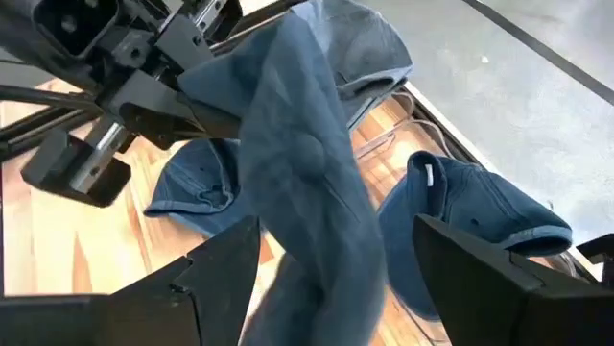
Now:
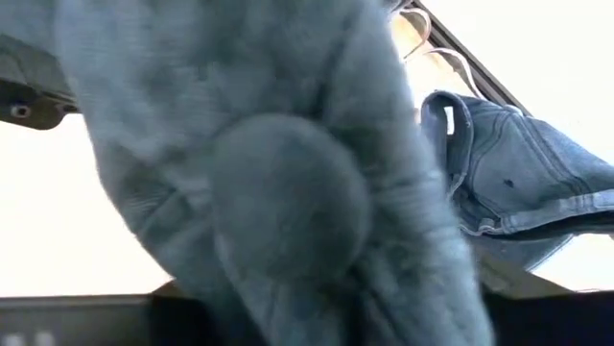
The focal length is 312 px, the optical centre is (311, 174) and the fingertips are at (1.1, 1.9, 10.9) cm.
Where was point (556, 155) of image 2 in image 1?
[507, 199]
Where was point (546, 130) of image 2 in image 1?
[498, 180]
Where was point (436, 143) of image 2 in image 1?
[419, 192]
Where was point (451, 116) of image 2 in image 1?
[430, 172]
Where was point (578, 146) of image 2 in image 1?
[521, 192]
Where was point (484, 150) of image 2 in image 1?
[455, 196]
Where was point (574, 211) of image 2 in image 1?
[520, 239]
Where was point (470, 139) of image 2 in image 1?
[445, 189]
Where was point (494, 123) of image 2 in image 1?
[462, 176]
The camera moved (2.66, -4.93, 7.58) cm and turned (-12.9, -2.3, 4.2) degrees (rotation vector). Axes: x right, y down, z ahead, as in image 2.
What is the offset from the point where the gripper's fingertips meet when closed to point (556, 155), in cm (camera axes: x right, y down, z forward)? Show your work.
Same point in image 1: (507, 199)
Lens distortion: small
Corrected for the turn = (507, 199) rotated by (12.9, 2.3, -4.2) degrees = (526, 113)
Disparity in y = 113 - 155 = -42 px
Pixels from centre = 113 - 174 = -61 px
Depth = (focal length * move down - pixels from centre * move ahead) / disparity = (312 * (-4.93) - (-61) * 7.58) / (-42) = (-1538.16 - (-462.38)) / (-42) = -1075.78 / (-42) = 25.6 cm
Right of the camera: about 20.4 cm
Down from the camera: about -1.6 cm
Offset = (right, down, depth) - fingertips = (20.4, -1.6, 25.6) - (1.1, 1.9, 10.9) = (19.3, -3.5, 14.7) cm
Between the fingers? no
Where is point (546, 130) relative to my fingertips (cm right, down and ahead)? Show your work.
Same point in image 1: (498, 180)
Lens distortion: small
Corrected for the turn = (498, 180) rotated by (12.9, 2.3, -4.2) degrees = (518, 93)
Disparity in y = 93 - 130 = -37 px
Pixels from centre = 93 - 174 = -81 px
Depth = (focal length * move down - pixels from centre * move ahead) / disparity = (312 * (-4.93) - (-81) * 7.58) / (-37) = (-1538.16 - (-613.98)) / (-37) = -924.18 / (-37) = 25.0 cm
Right of the camera: about 19.1 cm
Down from the camera: about -3.6 cm
Offset = (right, down, depth) - fingertips = (19.1, -3.6, 25.0) - (1.1, 1.9, 10.9) = (18.0, -5.5, 14.1) cm
Between the fingers? no
